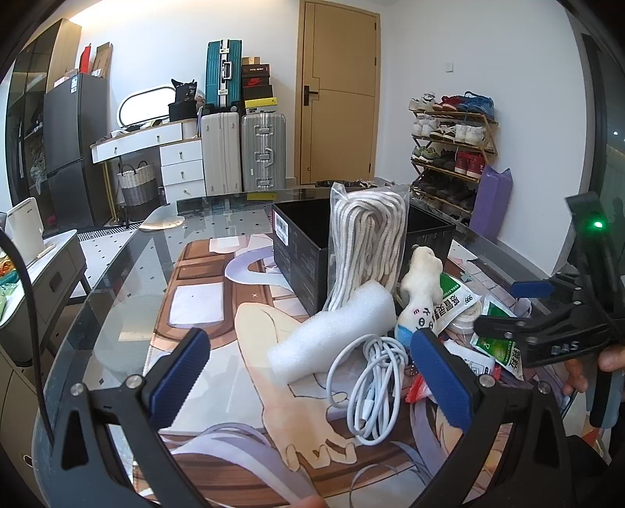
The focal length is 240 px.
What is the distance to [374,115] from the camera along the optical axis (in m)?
2.261

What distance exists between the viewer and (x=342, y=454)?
108 mm

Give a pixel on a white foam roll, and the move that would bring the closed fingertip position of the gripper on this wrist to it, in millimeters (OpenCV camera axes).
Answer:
[332,328], offset (14, 8, 15)

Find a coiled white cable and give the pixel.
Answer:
(370, 378)

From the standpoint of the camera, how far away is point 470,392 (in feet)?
0.181

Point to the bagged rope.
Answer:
(365, 242)

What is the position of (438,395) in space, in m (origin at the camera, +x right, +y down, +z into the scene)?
(0.050, 0.053, 0.073)

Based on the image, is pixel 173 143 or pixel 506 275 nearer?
pixel 506 275

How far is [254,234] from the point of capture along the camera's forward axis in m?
0.363

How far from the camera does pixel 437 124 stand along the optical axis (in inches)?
53.74

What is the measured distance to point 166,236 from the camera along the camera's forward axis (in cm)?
36.1

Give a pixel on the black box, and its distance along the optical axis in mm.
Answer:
(300, 249), 205 mm

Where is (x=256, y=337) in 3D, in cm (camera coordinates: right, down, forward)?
(-4.5, 6.4, 19.1)

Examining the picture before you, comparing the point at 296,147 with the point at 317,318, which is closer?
the point at 317,318

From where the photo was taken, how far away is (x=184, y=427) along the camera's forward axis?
112 millimetres

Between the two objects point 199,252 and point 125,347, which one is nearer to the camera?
point 125,347

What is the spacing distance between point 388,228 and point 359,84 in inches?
104.75

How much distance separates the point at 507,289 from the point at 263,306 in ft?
1.056

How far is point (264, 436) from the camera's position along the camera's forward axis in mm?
117

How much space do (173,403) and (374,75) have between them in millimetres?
2915

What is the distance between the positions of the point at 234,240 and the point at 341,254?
232 millimetres
